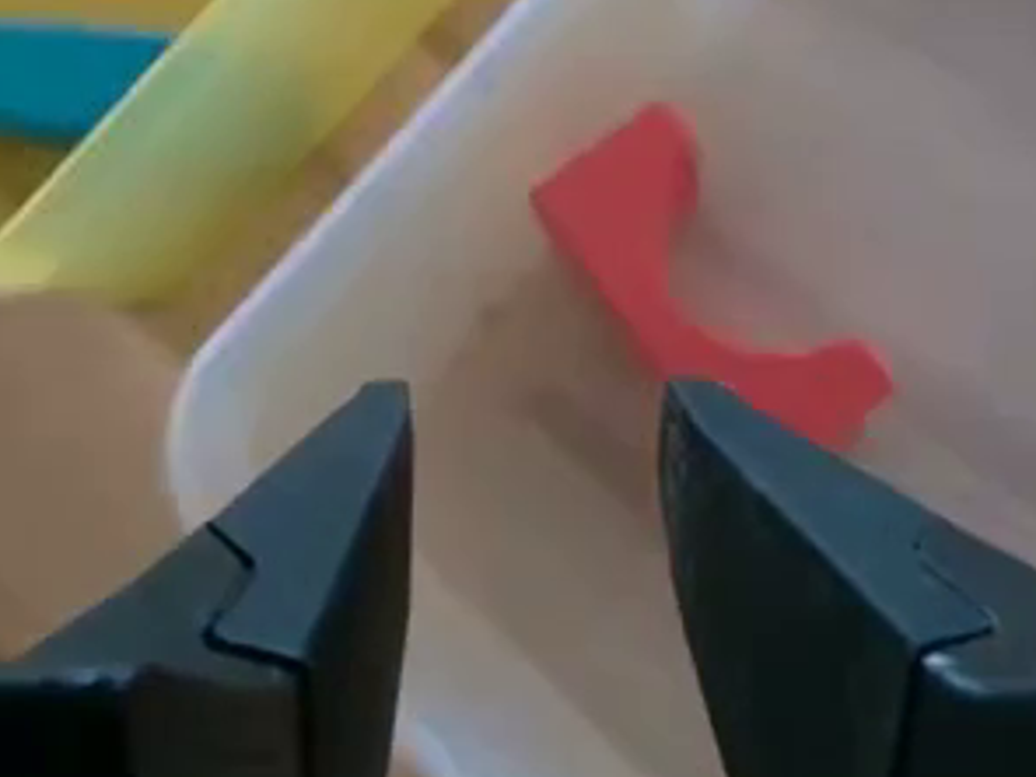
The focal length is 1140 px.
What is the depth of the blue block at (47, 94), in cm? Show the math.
True size: about 2.6 cm
Edges: (42, 142), (56, 24)
Apparent size = sqrt((56 - 42)^2 + (142 - 24)^2) = 119 px
Distance from the camera = focal length * true size / apparent size = 1140 * 2.6 / 119 = 24.9 cm
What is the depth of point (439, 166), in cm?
18.1
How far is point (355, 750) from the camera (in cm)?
7.4
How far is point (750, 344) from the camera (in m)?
0.211
